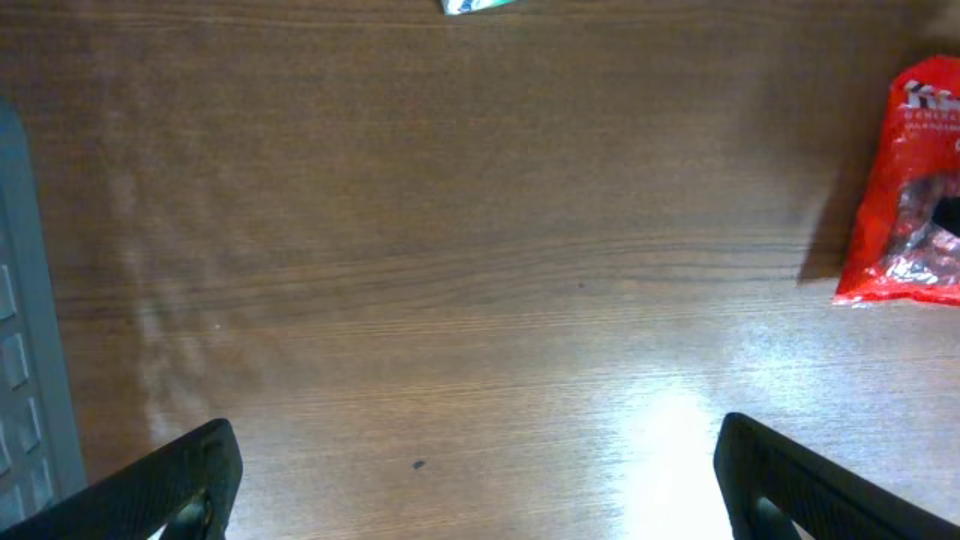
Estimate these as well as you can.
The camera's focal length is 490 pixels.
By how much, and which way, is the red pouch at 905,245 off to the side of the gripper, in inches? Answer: right: 10.8
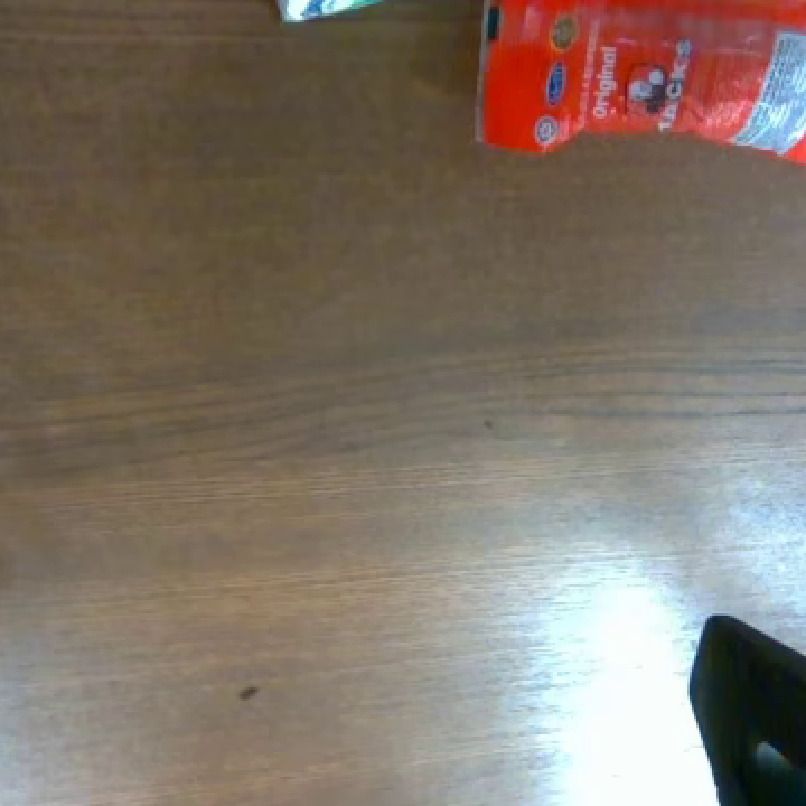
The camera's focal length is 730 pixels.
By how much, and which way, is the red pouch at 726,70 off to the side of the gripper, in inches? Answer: right: 5.5
